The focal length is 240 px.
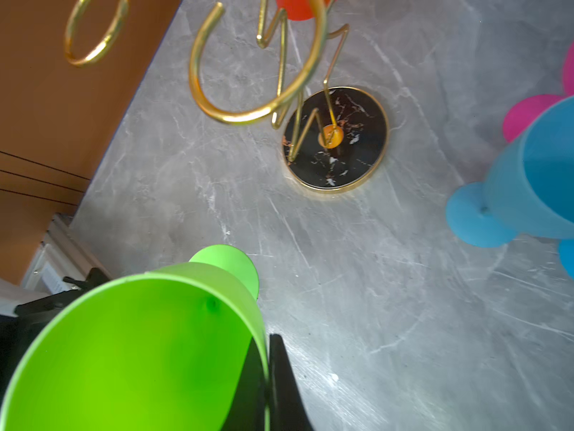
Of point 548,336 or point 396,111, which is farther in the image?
point 396,111

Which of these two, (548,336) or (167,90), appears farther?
(167,90)

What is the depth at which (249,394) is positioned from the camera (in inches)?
2.59

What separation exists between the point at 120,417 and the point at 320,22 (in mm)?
155

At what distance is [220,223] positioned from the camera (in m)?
0.418

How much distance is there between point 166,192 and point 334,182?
329 millimetres

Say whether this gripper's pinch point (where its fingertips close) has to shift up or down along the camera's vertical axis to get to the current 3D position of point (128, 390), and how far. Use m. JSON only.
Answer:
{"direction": "down", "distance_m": 0.025}

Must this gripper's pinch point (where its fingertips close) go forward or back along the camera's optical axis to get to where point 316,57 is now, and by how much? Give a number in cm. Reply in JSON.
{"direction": "back", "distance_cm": 2.6}

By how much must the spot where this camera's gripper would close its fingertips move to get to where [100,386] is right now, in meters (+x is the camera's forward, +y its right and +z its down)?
(-0.002, -0.066, 0.017)

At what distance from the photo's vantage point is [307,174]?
36.5 centimetres

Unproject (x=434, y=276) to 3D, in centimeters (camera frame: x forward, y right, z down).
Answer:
(31.8, 18.0, 7.0)

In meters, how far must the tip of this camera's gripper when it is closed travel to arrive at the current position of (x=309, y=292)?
0.270

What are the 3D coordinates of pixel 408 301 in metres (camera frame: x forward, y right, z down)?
(0.321, 0.151, 0.100)

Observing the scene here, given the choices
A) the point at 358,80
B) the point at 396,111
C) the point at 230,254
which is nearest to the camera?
the point at 230,254

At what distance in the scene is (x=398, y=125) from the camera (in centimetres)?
36.0

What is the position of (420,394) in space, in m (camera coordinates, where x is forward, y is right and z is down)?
(0.303, 0.154, 0.195)

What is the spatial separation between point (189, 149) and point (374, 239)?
37.2 cm

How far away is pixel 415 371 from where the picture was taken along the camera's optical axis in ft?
1.010

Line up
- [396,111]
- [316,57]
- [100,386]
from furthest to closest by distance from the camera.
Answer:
[396,111] > [100,386] > [316,57]

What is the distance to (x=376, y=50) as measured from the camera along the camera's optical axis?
38.9 centimetres

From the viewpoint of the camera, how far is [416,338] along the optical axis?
0.313 metres

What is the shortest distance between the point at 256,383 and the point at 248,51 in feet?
1.740

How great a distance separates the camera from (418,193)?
0.338 metres

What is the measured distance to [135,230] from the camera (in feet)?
1.556

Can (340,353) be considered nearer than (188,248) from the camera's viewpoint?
Yes

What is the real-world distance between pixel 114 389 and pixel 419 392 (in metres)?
0.330

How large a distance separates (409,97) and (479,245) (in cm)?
20.6
